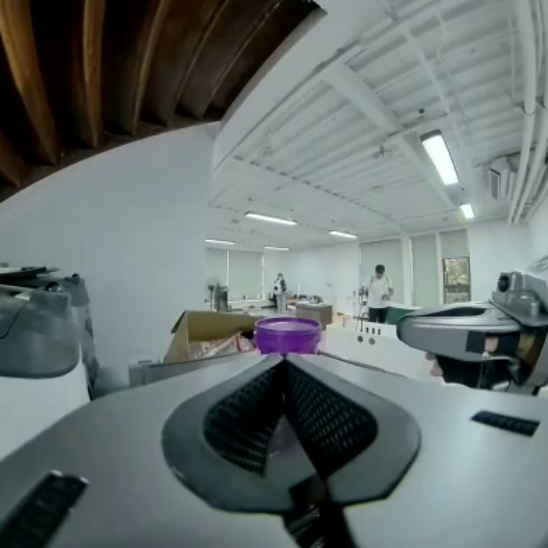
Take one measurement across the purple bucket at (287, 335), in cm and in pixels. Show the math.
True size ≈ 15.1 cm
Edge pixels: (254, 336), (320, 336)
Size in pixels = 320 - 254 = 66 px
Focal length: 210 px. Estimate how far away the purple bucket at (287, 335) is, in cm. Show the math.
Depth = focal length · true size / size in pixels = 210 · 15.1 / 66 = 48.0 cm
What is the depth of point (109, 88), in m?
0.783
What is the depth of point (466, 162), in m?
2.117
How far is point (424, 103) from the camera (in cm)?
146.6
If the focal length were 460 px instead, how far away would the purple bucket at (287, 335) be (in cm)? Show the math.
Depth = focal length · true size / size in pixels = 460 · 15.1 / 66 = 105.2 cm
